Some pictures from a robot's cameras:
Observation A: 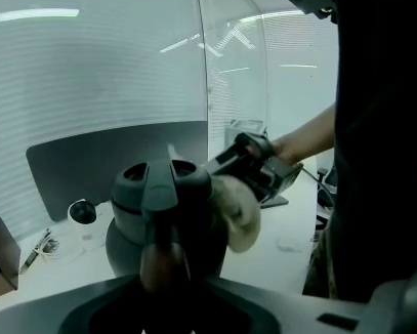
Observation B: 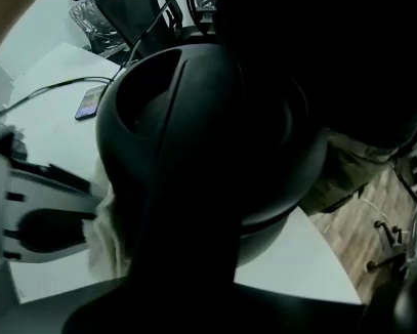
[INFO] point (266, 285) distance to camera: 197 mm.
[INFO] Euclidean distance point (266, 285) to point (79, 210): 266 mm.
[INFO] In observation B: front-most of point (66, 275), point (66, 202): Point (66, 202).
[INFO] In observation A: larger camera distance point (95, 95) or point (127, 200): Point (95, 95).
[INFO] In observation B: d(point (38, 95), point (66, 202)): 868 mm.
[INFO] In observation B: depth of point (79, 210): 79 mm.
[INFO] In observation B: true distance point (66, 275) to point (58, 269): 27 mm.
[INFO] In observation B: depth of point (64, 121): 344 mm.
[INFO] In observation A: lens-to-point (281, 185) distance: 257 mm.
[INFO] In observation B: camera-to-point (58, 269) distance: 154 mm.
